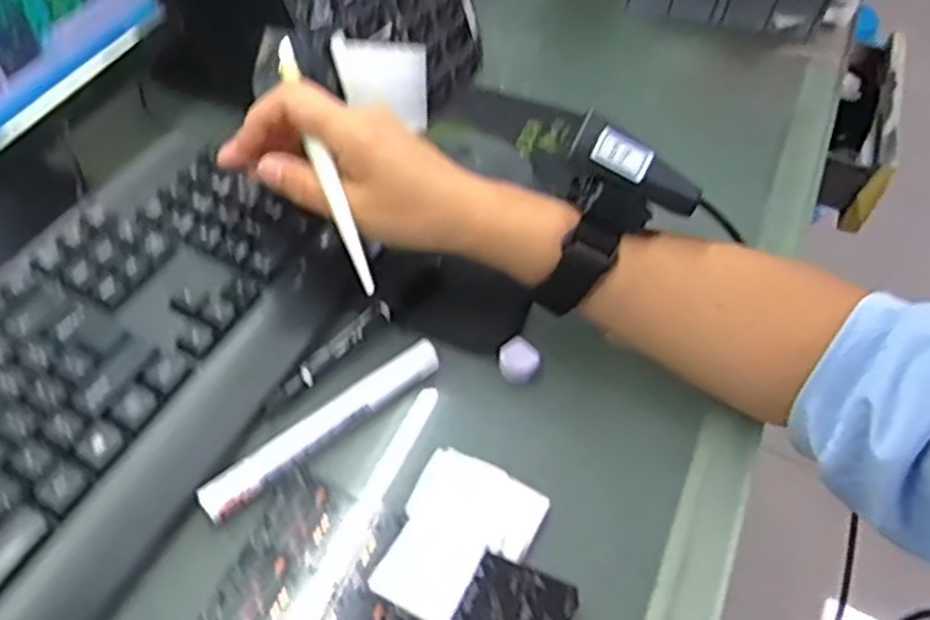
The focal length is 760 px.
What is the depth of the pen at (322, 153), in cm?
39.2
